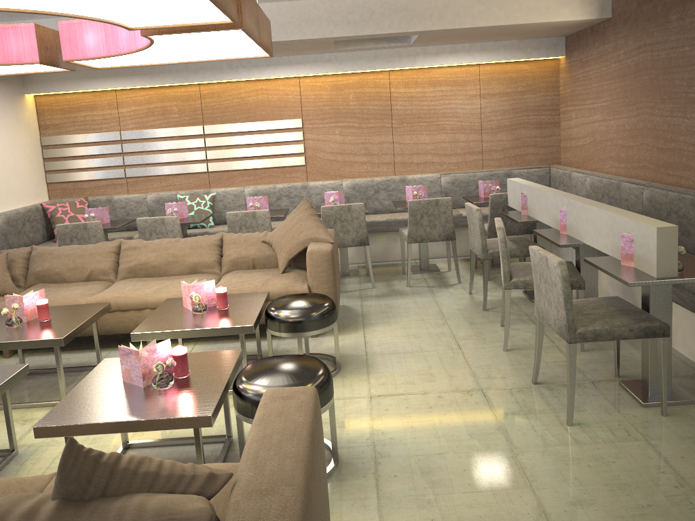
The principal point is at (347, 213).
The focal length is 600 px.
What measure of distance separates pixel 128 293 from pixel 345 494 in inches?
92.9

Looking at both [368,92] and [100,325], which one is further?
[368,92]

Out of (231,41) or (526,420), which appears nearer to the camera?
(526,420)

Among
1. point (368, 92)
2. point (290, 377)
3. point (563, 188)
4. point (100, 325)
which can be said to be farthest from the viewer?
point (368, 92)

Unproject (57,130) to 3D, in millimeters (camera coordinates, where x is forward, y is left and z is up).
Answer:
(6505, 3145, 897)

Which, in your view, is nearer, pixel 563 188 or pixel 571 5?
pixel 571 5

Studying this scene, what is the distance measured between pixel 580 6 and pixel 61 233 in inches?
190

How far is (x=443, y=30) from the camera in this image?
17.1 ft

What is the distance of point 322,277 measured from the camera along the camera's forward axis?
13.2ft

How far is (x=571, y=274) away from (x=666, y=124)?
161 centimetres

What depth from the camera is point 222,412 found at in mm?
3110

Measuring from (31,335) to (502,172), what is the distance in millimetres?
4741

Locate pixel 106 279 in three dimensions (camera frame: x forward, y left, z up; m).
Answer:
(4.51, 1.81, -0.50)

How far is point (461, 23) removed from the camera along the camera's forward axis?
16.8 ft

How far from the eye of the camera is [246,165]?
6.55 metres

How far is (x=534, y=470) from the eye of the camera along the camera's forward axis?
2.41m

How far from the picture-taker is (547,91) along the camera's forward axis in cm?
646

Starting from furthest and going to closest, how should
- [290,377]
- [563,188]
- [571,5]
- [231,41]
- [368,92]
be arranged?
[368,92]
[563,188]
[571,5]
[231,41]
[290,377]

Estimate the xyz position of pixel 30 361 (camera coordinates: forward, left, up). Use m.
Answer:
(4.05, 2.14, -1.00)

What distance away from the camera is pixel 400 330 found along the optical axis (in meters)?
4.14

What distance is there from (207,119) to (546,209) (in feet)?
12.7

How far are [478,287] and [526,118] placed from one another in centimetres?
234

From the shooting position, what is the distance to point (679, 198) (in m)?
3.93
